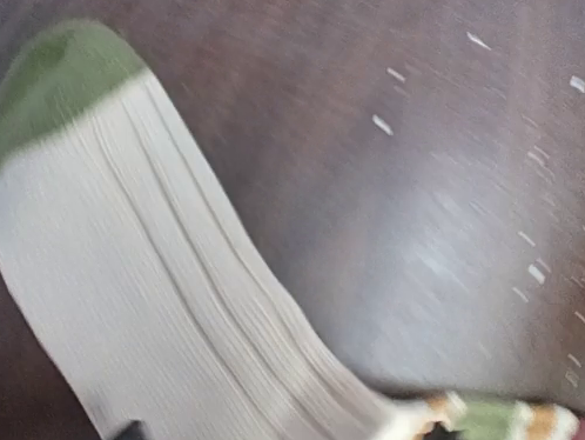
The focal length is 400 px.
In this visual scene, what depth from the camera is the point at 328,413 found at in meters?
0.12

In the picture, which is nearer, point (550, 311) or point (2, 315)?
point (2, 315)

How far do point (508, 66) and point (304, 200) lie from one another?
0.12 meters

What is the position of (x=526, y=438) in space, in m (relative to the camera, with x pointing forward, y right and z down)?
(0.135, 0.104, 0.094)

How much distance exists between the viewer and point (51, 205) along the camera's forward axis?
11.0 centimetres

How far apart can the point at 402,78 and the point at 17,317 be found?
0.16 metres

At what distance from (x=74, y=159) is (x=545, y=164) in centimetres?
18.7

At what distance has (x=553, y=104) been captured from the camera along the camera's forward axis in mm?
157

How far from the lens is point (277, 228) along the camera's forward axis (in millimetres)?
125

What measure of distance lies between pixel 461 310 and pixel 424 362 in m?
0.02

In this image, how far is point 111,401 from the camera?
0.358 feet

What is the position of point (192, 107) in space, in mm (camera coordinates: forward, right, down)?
(122, -32, -37)

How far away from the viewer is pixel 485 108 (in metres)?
0.15

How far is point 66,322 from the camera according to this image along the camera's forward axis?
0.355 ft

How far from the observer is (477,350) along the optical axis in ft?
0.45

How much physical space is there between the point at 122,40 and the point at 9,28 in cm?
4.8

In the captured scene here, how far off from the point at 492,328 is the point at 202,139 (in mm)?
129

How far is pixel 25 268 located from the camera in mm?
106

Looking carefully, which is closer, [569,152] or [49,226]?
[49,226]

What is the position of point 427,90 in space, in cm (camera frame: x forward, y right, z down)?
(14.1, 5.2, -5.0)
